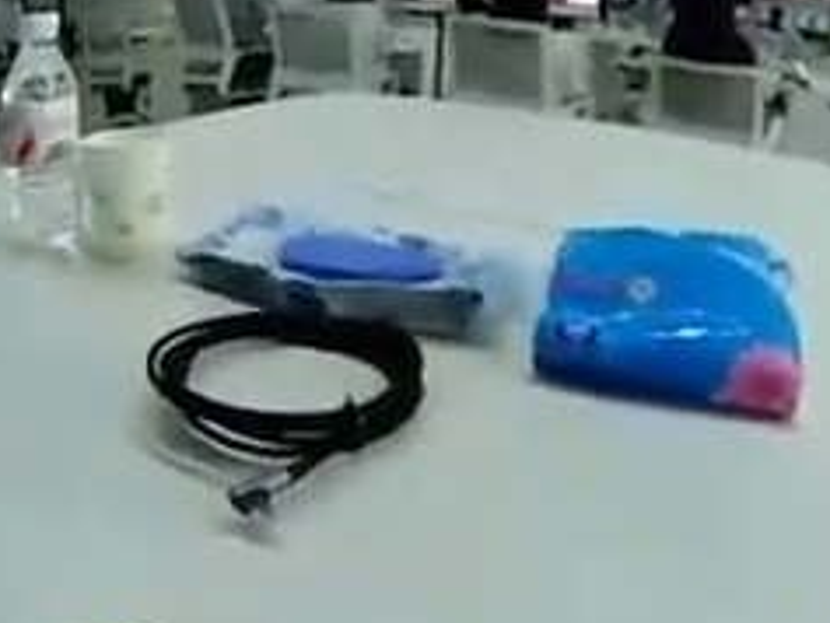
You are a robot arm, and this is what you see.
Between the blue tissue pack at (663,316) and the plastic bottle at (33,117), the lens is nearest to the blue tissue pack.
